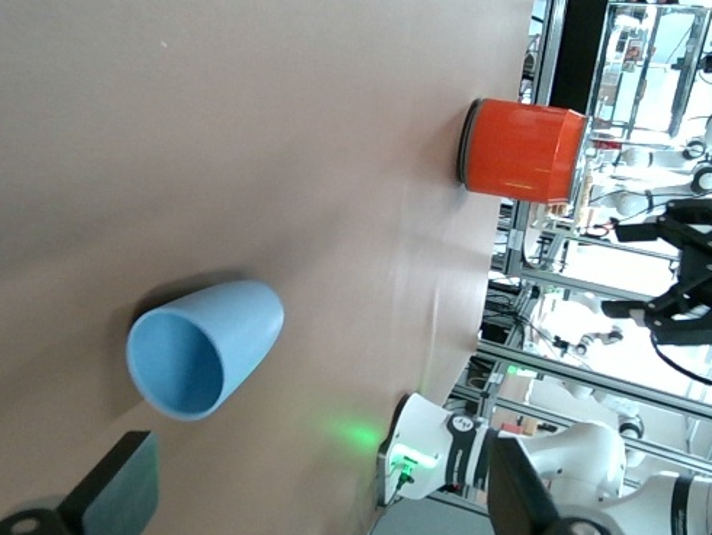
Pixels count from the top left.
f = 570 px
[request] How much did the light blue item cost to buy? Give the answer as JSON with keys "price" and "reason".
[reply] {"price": null, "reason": "The photo can't show what it cost"}
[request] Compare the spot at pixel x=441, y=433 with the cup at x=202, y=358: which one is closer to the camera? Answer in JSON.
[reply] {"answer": "cup at x=202, y=358"}
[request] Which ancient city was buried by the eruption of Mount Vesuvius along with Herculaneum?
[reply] Pompeii
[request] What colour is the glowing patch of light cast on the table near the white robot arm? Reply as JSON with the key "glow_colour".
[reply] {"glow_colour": "green"}
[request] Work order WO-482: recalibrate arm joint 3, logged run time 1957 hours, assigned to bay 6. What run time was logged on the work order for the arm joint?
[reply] The logged run time was 1957 hours.
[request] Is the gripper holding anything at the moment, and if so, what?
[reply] No, nothing
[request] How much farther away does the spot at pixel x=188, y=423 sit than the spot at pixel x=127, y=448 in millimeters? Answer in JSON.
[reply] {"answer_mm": 322}
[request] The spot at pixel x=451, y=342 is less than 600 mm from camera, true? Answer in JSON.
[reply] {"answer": false}
